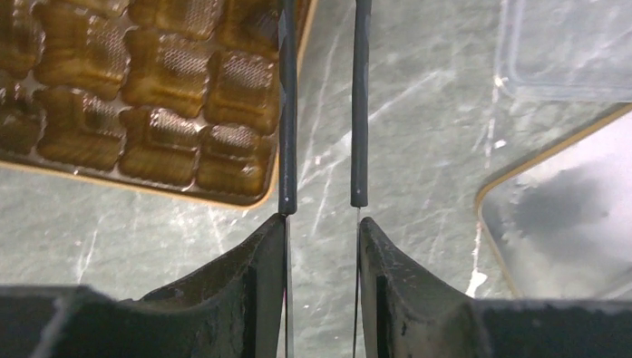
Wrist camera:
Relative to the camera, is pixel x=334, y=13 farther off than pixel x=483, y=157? No
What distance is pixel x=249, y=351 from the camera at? 8.3 cm
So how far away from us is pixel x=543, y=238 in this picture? 33.3 cm
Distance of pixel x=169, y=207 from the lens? 29.8 cm
